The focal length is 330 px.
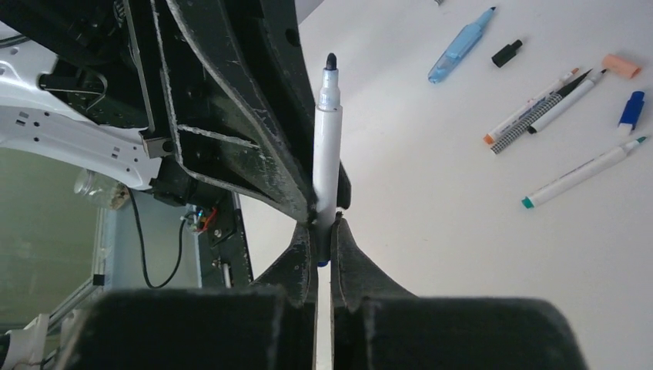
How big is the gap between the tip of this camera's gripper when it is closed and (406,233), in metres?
0.272

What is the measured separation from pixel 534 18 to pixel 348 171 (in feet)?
0.958

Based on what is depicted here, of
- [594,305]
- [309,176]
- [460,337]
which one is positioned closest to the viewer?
[460,337]

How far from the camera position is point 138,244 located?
785 millimetres

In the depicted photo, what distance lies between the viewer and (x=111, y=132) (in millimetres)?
464

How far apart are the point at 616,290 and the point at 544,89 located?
20.7 centimetres

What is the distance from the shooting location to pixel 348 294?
0.230ft

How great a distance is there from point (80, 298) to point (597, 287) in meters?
1.061

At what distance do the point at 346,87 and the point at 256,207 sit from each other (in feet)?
0.835

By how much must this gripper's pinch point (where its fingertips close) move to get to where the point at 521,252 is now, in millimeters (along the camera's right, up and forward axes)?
(191, -49, 174)

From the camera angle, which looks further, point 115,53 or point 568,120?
point 568,120

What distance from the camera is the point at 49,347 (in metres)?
0.879

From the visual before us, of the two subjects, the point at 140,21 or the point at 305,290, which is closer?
the point at 305,290

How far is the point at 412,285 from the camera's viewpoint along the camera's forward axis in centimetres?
37.8

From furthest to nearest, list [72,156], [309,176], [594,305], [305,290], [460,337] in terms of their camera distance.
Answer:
[72,156] → [594,305] → [309,176] → [305,290] → [460,337]

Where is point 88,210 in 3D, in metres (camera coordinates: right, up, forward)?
(-0.733, -0.076, 0.999)

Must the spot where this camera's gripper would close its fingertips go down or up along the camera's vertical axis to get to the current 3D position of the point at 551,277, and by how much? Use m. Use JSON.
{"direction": "down", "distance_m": 0.068}

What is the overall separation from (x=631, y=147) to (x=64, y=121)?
63.1 centimetres

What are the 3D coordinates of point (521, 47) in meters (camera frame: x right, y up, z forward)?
(0.225, 0.161, 0.384)

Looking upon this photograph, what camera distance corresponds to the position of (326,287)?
81mm

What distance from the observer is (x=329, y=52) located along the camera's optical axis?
58.7cm

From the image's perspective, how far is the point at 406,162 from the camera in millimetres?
431

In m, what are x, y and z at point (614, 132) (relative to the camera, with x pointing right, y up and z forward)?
(0.268, 0.049, 0.308)

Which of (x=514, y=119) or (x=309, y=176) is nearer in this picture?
(x=309, y=176)

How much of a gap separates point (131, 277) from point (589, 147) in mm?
874

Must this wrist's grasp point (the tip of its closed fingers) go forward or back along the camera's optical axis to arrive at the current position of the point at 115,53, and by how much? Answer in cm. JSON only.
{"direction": "forward", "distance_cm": 7.1}

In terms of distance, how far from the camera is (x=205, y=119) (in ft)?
0.513
